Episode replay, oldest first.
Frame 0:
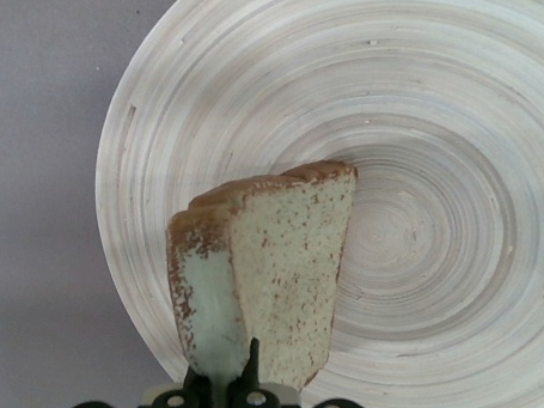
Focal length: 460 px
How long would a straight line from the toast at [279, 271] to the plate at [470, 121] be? about 11.8 centimeters
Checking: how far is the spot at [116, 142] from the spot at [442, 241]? about 18.4 centimeters
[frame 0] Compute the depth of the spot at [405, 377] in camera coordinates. about 26.0 centimeters
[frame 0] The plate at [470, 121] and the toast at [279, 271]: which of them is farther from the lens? the plate
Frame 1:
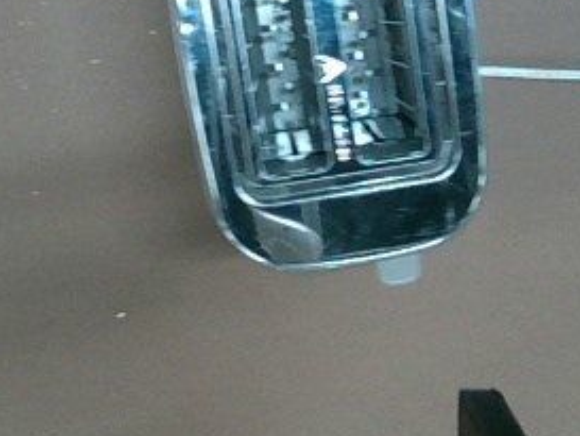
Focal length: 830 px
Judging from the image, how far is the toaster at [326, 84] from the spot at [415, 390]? about 32.6 centimeters
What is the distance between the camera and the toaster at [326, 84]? about 43.0 centimeters
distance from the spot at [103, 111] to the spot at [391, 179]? about 26.3 centimeters
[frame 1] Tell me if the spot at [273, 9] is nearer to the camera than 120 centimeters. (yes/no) yes
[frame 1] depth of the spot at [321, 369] about 66.5 centimeters
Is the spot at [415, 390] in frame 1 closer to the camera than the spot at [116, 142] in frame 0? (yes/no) no
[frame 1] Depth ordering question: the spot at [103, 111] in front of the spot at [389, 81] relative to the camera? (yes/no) no
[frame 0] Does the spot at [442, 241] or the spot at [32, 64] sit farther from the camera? the spot at [32, 64]
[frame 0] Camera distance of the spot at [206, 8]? about 22.5 centimeters
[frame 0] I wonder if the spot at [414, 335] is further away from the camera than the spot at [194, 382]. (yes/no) yes
